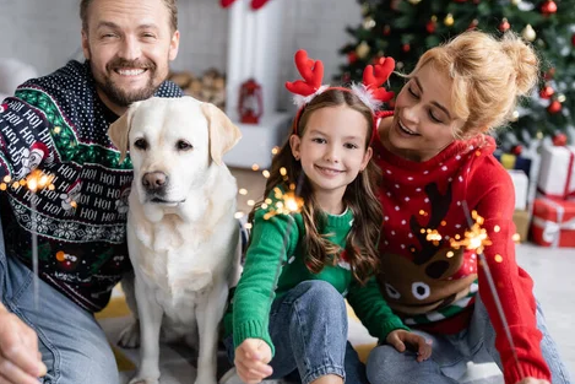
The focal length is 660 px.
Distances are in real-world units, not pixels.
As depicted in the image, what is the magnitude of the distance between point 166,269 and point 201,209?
6.2 inches

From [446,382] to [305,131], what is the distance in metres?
0.65

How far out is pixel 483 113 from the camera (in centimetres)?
150

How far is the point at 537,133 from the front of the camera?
3154 mm

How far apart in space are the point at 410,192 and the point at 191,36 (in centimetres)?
313

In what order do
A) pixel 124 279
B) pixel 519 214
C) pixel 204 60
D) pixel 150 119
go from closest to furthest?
pixel 150 119
pixel 124 279
pixel 519 214
pixel 204 60

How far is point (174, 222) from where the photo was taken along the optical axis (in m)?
1.48

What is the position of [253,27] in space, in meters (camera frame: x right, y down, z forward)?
(-0.21, -0.98, 3.93)

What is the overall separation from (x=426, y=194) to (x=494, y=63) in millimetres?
337

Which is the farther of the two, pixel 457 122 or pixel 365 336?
pixel 365 336

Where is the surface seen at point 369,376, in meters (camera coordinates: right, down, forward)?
(0.19, 0.43, 1.54)

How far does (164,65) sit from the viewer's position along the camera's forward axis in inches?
63.5

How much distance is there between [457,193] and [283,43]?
303 centimetres

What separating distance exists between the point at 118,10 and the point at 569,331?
1.70m

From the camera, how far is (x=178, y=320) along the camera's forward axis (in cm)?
162

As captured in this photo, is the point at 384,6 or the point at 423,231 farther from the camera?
the point at 384,6

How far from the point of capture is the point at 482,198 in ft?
4.96

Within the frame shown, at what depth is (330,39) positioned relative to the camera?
433 cm

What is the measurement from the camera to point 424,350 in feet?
4.97

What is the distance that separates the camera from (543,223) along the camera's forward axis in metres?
2.98

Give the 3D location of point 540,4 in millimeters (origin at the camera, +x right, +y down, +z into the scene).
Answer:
(1117, -829, 2959)

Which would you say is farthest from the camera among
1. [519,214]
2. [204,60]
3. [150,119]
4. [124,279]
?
[204,60]

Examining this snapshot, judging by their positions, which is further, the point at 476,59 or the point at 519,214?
the point at 519,214
